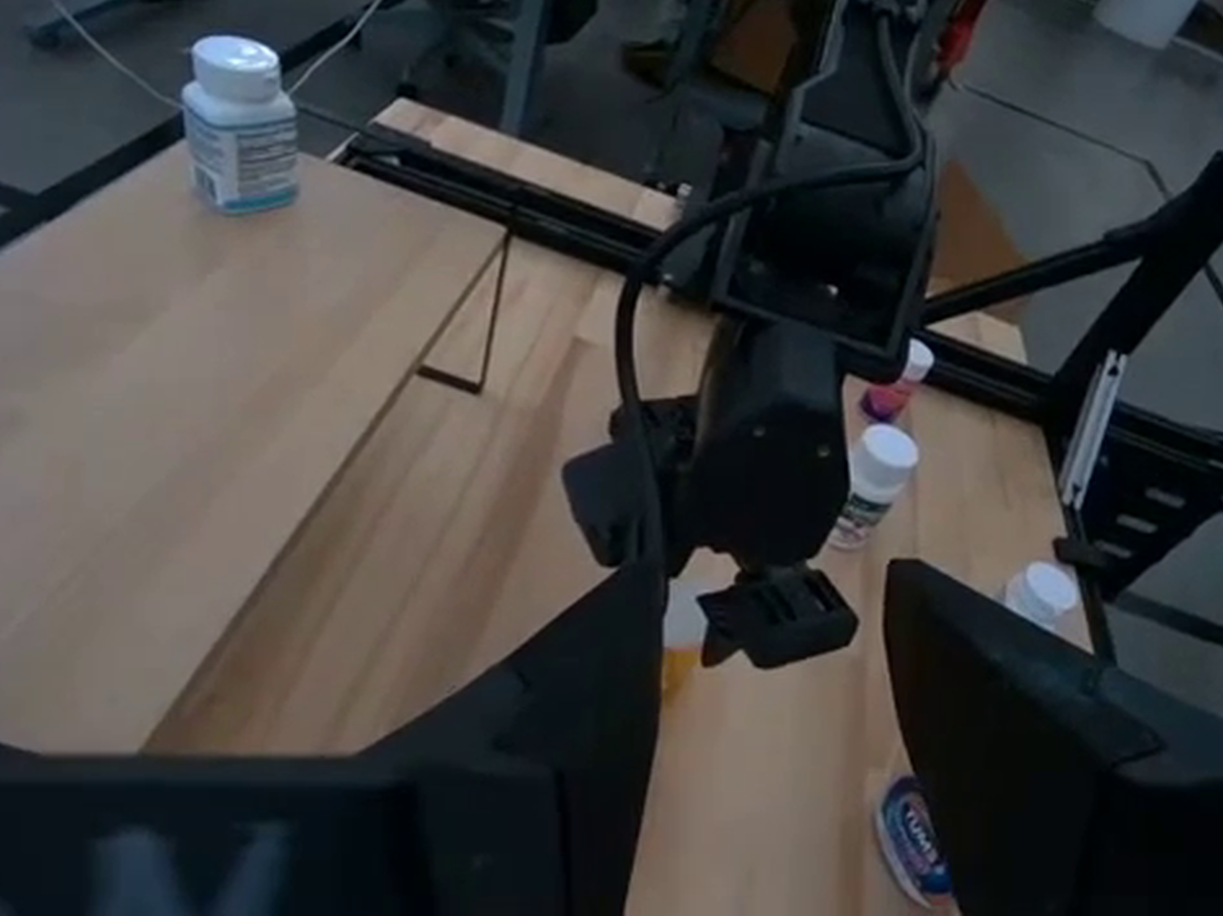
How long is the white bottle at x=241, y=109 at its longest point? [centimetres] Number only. 9.0
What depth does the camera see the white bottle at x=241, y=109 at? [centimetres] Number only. 43.8
